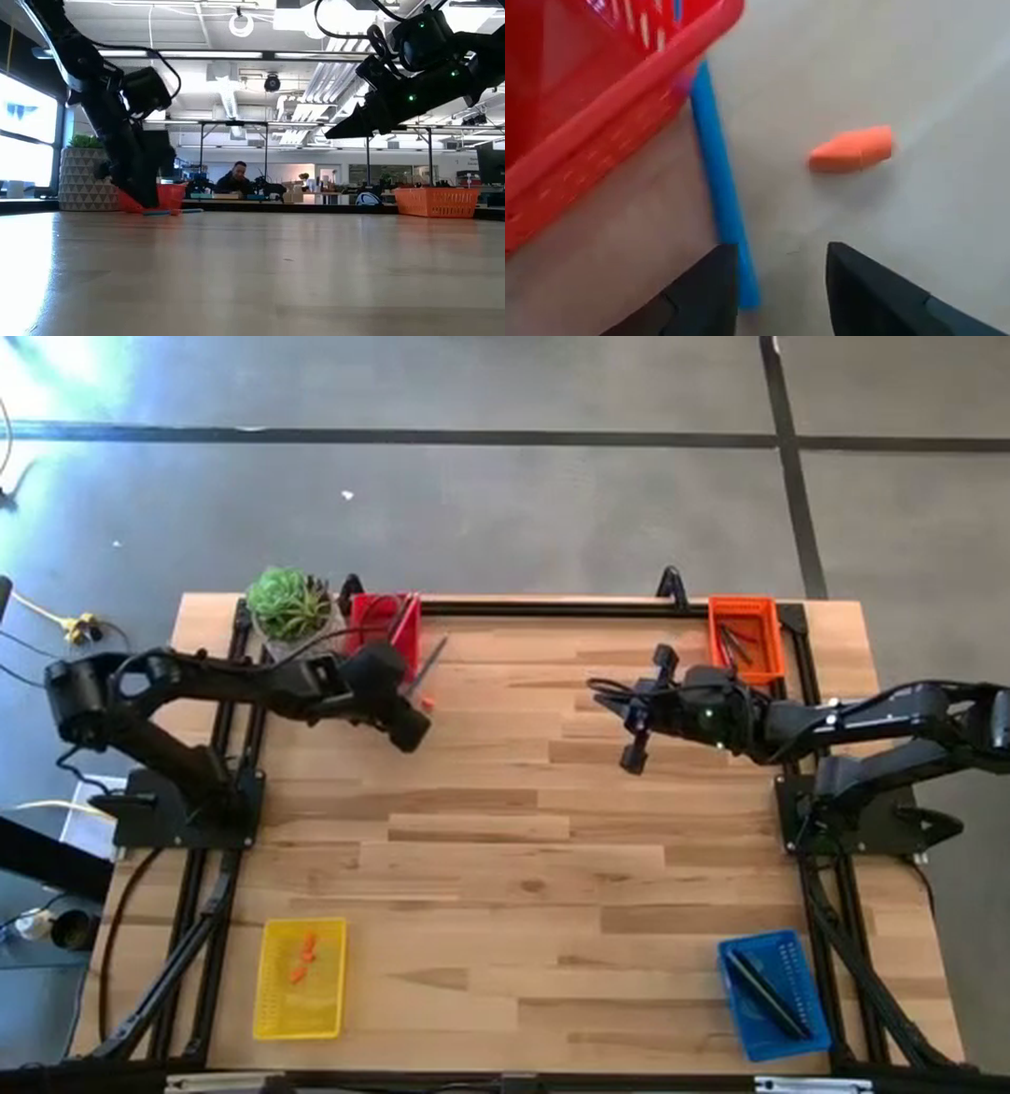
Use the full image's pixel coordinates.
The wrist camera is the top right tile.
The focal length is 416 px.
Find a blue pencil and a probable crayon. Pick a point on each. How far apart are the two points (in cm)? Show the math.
Blue pencil: pixel (720, 187), depth ≈ 12.5 cm
Probable crayon: pixel (852, 150), depth ≈ 12.6 cm
Gap in the image plane ≈ 4.1 cm
Depth gap = 12.6 - 12.5 = 0.1 cm
Total distance = √(gap in the image plane² + depth gap²) = √(4.1² + 0.1²) = 4.1 cm
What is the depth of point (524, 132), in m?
0.13
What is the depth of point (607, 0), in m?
0.13
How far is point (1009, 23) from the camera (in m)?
0.14
